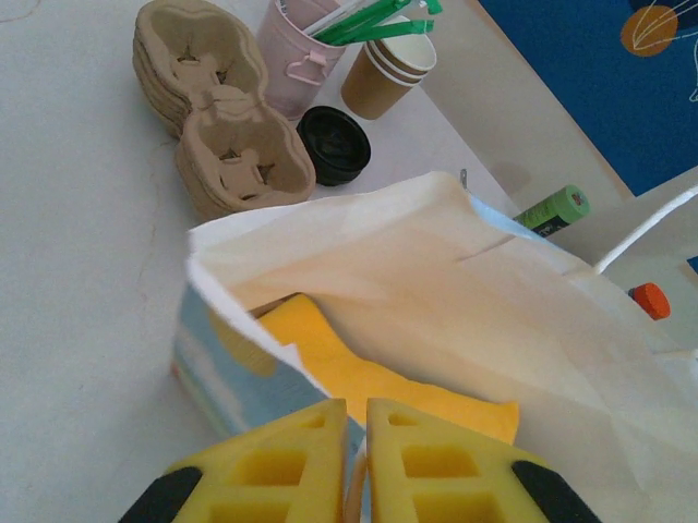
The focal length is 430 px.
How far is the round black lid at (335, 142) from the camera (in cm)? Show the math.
Physical size ≈ 9.4 cm
Edge pixels: (321, 106), (350, 181)
Size in pixels = √((350 - 321)² + (181 - 106)²) = 80 px
Depth = focal length × physical size / size in pixels = 430 × 9.4 / 80 = 50.5 cm
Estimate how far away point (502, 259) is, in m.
0.195
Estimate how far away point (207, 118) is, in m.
0.365
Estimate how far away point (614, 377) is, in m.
0.203
